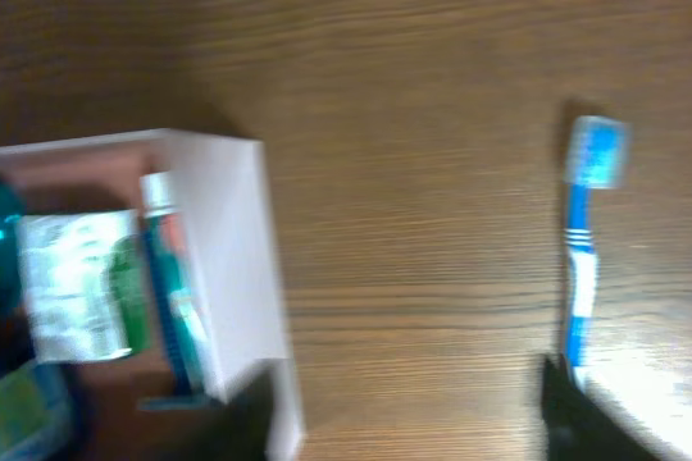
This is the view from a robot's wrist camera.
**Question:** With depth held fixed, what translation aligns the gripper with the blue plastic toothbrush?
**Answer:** 10.7 centimeters right, 1.4 centimeters up

